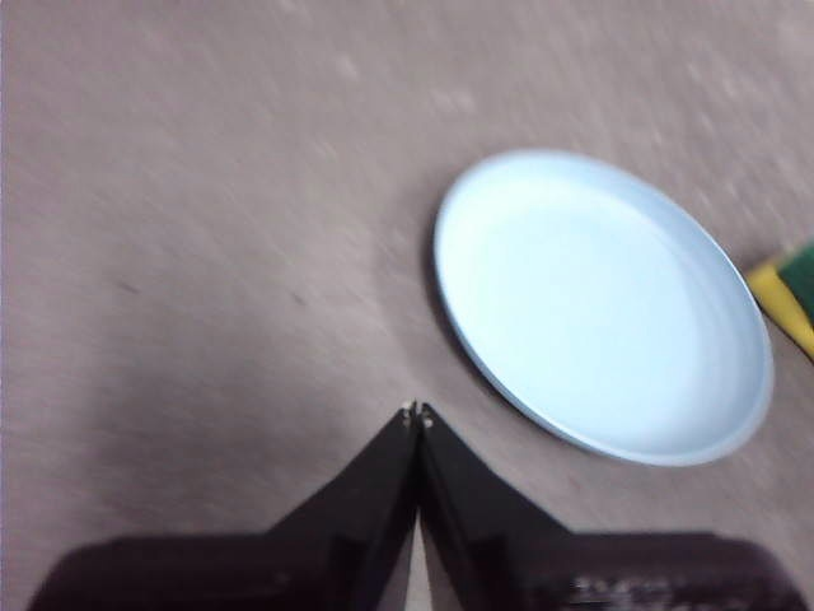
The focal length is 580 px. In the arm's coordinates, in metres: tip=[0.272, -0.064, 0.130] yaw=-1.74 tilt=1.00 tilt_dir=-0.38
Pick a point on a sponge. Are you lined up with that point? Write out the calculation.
Sponge: pixel (781, 285)
Spot straight below the gripper: (320, 564)
Gap right in the picture ≈ 0.284 m
Gap up in the picture ≈ 0.182 m
Picture right, in the arm's axes = (cos(yaw), sin(yaw)) = (cos(-1.74), sin(-1.74)) = (-0.168, -0.986)
Picture up, in the arm's axes = (-sin(yaw), cos(yaw)) = (0.986, -0.168)
Move = gap right × picture right + gap up × picture up = 0.284 × (-0.168, -0.986) + 0.182 × (0.986, -0.168) = (0.132, -0.311) m
New position = tip + move = (0.272, -0.064) + (0.132, -0.311) = (0.404, -0.375) m
Distance to move = √(0.132² + (-0.311)²) = 0.338 m
Lined up (within 0.02 m)? 0.338 ≥ 0.02, so no
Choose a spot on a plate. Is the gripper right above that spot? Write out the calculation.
Plate: pixel (594, 302)
Spot straight below the gripper: (320, 564)
Gap right in the picture ≈ 0.143 m
Gap up in the picture ≈ 0.146 m
Picture right, in the arm's axes = (cos(yaw), sin(yaw)) = (cos(-1.74), sin(-1.74)) = (-0.168, -0.986)
Picture up, in the arm's axes = (-sin(yaw), cos(yaw)) = (0.986, -0.168)
Move = gap right × picture right + gap up × picture up = 0.143 × (-0.168, -0.986) + 0.146 × (0.986, -0.168) = (0.120, -0.166) m
New position = tip + move = (0.272, -0.064) + (0.120, -0.166) = (0.392, -0.230) m
Distance to move = √(0.120² + (-0.166)²) = 0.205 m
Lined up (within 0.02 m)? 0.205 ≥ 0.02, so no
